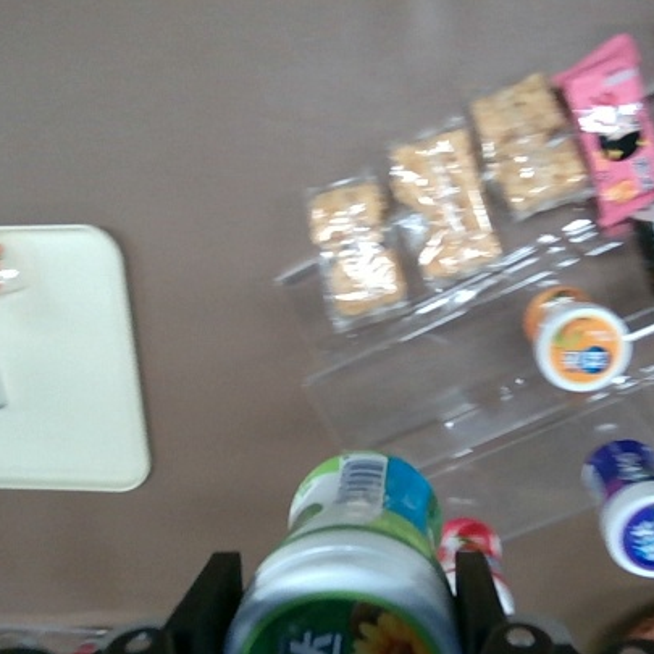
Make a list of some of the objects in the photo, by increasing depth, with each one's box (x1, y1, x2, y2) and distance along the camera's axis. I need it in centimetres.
1. orange white gum bottle: [523, 286, 631, 392], 39.0 cm
2. packaged beige cracker: [470, 73, 589, 220], 48.2 cm
3. packaged beige cracker: [391, 121, 502, 287], 49.3 cm
4. packaged beige cracker: [308, 178, 407, 329], 51.0 cm

